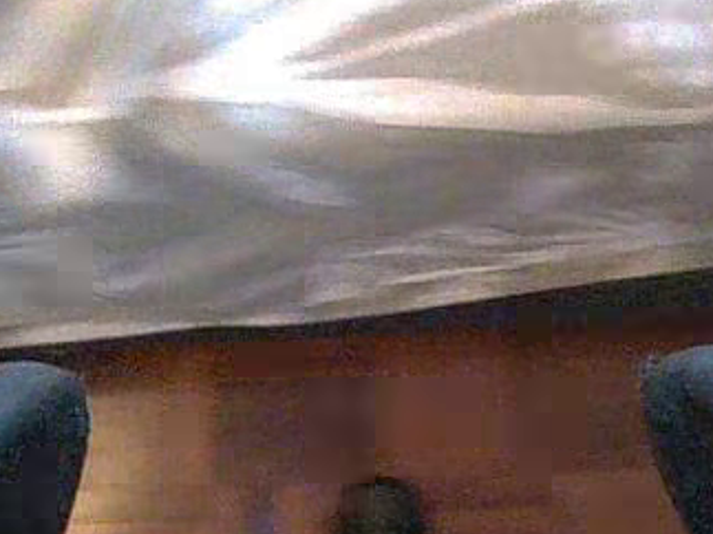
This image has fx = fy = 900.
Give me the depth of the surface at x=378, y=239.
37.5 cm

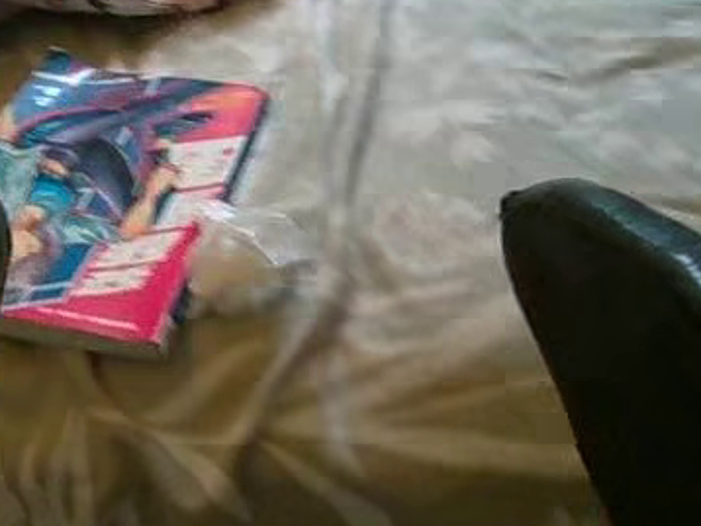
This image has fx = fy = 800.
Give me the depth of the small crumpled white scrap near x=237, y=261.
36.2 cm

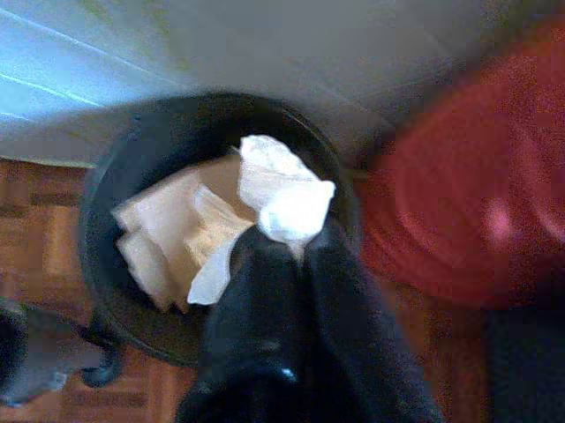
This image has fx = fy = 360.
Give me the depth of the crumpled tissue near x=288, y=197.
7.8 cm

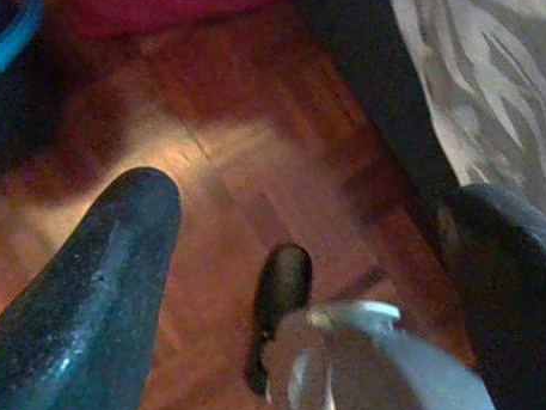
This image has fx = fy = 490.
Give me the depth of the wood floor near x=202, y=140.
65.1 cm

